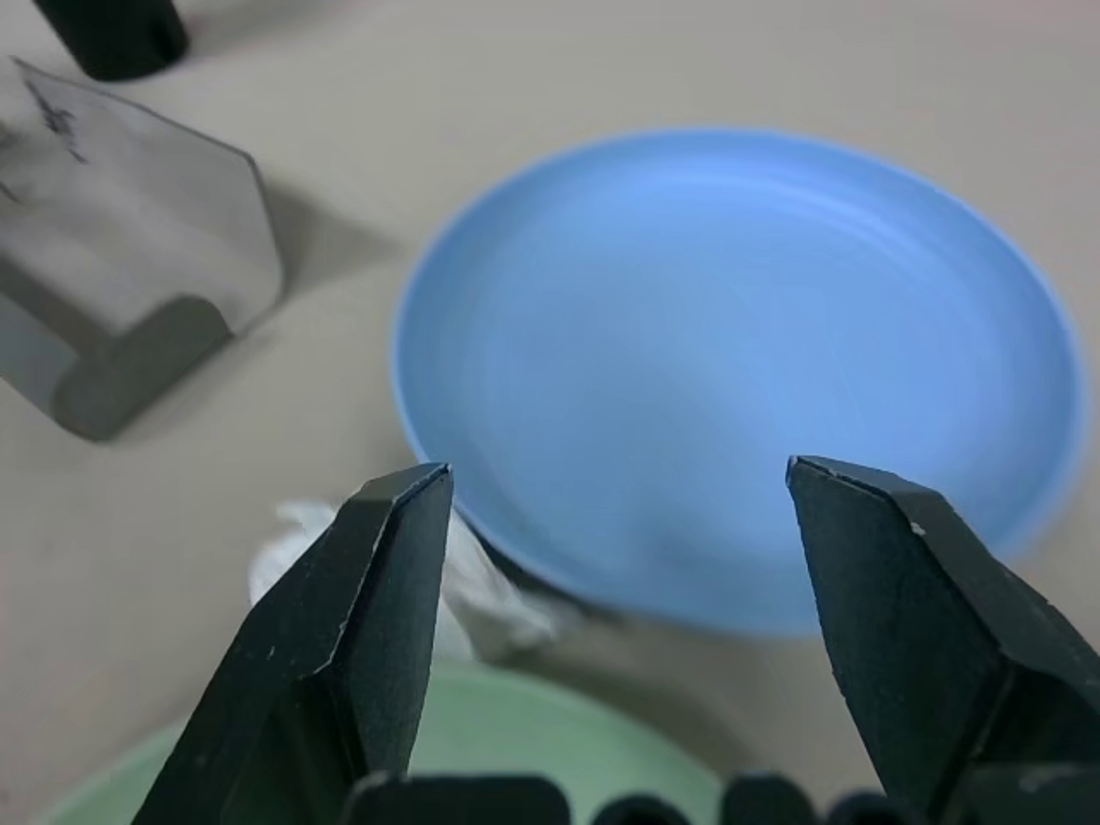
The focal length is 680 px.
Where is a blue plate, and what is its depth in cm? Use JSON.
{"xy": [741, 361], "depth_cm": 21.9}
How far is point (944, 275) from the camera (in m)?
0.23
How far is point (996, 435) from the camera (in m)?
0.19
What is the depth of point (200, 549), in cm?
18.7
